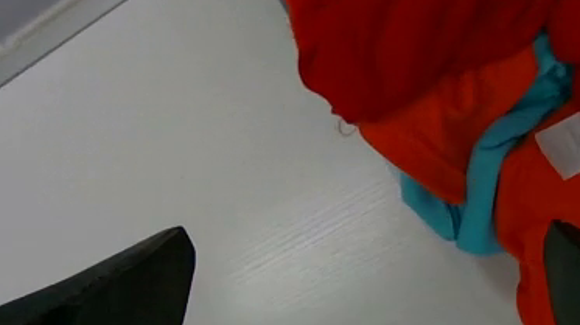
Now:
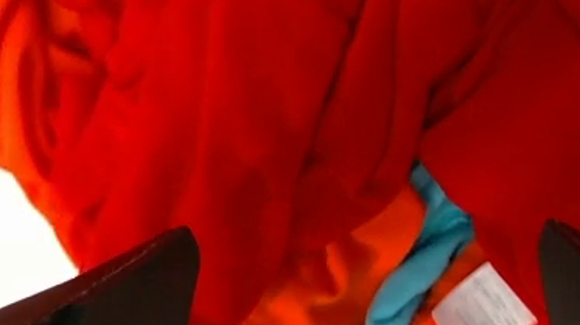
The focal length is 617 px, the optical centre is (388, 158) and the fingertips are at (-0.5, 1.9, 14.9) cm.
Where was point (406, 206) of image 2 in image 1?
[526, 62]
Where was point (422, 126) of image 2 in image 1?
out of view
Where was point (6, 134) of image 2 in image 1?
out of view
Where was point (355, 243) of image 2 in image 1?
[483, 81]
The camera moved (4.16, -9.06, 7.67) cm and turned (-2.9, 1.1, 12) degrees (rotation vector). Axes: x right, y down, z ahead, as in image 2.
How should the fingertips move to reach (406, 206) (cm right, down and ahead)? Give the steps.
In image 1: (526, 62)
Lens distortion: small
With the camera's turn undone = (526, 62) rotated by (2.9, -1.1, -12) degrees = (489, 5)
Parallax in y = 5 - 206 = -201 px
Pixels from centre = 5 - 158 = -153 px
Depth = (focal length * move down - pixels from centre * move ahead) / parallax = (617 * (-9.06) - (-153) * 7.67) / (-201) = (-5590.02 - (-1173.51)) / (-201) = -4416.51 / (-201) = 22.0 cm
Right of the camera = (x - centre x) * depth / focal length = (406 - 388) * 22.0 / 617 = 0.6 cm
Down from the camera = (y - centre y) * depth / focal length = (206 - 158) * 22.0 / 617 = 1.7 cm
Offset = (right, down, depth) - fingertips = (0.6, 1.7, 22.0) - (-0.5, 1.9, 14.9) = (1.1, -0.2, 7.1) cm
Between the fingers? no
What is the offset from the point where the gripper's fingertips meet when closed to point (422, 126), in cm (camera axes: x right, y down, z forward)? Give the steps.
In image 1: out of view, so can't triangulate
Estimated depth ≈ 19.5 cm
Right of the camera = (x - centre x) * depth / focal length = (422 - 388) * 19.5 / 617 = 1.1 cm
Down from the camera = (y - centre y) * depth / focal length = (126 - 158) * 19.5 / 617 = -1.0 cm
Offset = (right, down, depth) - fingertips = (1.1, -1.0, 19.5) - (-0.5, 1.9, 14.9) = (1.6, -2.9, 4.6) cm
Between the fingers? no
